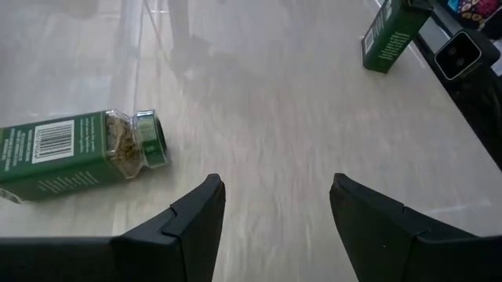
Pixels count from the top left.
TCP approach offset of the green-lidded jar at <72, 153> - 5.4cm
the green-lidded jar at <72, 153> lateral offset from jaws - 12.8cm to the left
